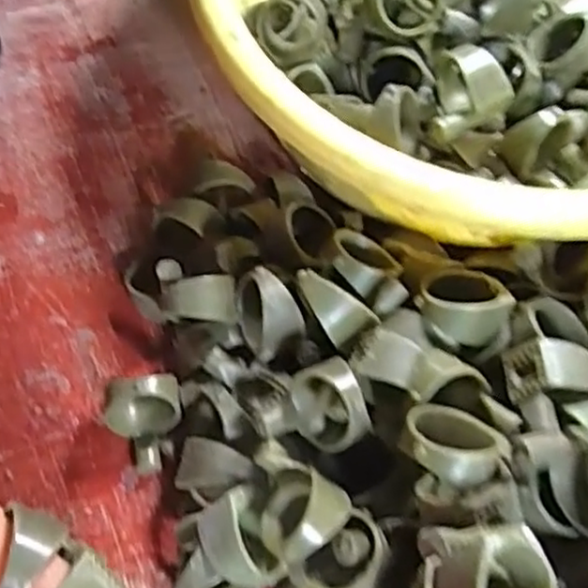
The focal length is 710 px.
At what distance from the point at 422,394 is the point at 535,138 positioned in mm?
117

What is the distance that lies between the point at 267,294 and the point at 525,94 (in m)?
0.132

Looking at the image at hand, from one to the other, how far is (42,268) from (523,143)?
18.6cm

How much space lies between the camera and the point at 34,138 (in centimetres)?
29.8

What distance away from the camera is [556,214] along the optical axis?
215 mm

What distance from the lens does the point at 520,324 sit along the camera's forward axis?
8.66 inches

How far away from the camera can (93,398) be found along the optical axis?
25.0cm

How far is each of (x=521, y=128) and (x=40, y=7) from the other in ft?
0.751

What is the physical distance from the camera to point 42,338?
25.7 cm

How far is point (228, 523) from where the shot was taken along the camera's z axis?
0.671ft

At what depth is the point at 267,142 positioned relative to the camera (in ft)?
1.015

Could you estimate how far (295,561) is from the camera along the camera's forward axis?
19.6cm

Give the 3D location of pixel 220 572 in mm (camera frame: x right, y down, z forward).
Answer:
(-21, 79, 204)

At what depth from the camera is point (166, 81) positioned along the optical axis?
0.318 metres

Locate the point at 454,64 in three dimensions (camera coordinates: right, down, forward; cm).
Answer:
(5.6, -8.1, 25.3)

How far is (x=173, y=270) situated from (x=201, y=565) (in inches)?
3.75

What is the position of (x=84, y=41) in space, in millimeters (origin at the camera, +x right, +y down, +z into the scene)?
(-98, -117, 325)
